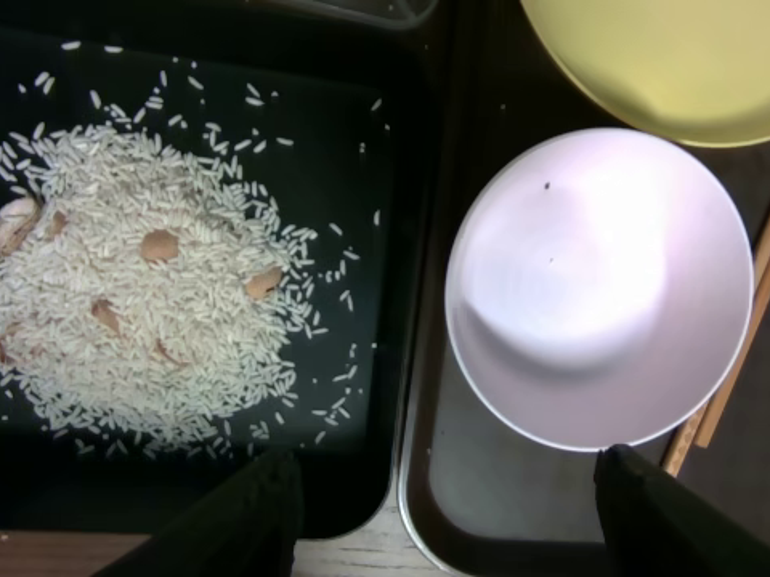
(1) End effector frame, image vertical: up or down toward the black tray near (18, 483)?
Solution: Direction: down.
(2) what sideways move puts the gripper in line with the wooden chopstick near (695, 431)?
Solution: That's 123 millimeters right.
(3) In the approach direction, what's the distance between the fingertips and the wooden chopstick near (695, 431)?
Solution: 126 millimeters along the approach axis.
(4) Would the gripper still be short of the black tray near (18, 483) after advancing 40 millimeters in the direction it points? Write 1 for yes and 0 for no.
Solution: 1
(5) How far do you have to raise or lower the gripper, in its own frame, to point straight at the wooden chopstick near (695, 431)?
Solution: The gripper should go 102 millimeters down.
